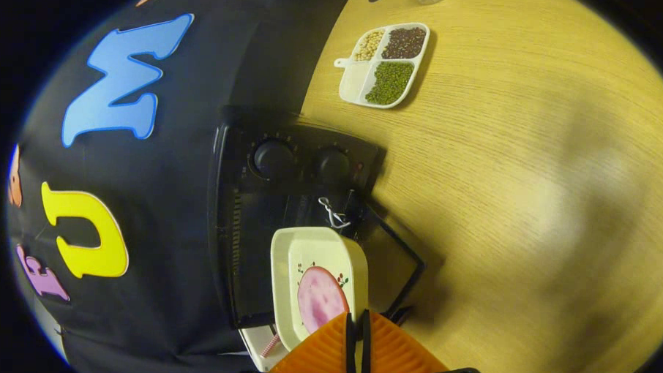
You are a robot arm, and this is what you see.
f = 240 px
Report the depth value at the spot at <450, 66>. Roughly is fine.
21 cm.
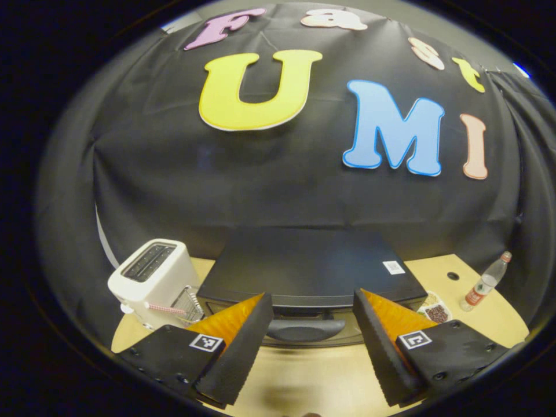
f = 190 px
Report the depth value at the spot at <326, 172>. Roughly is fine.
47 cm.
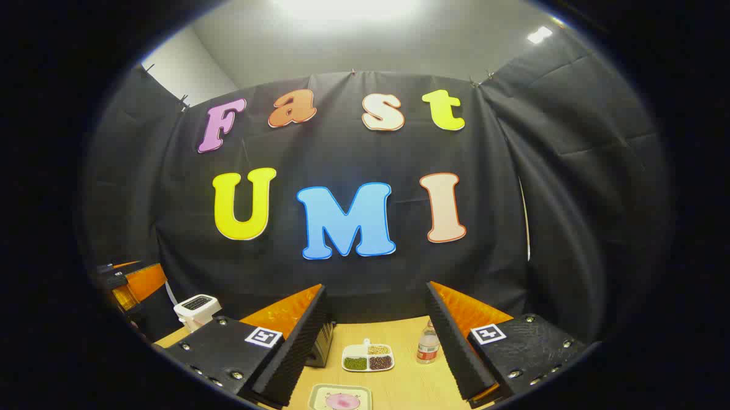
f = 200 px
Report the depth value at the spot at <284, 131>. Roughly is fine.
77 cm.
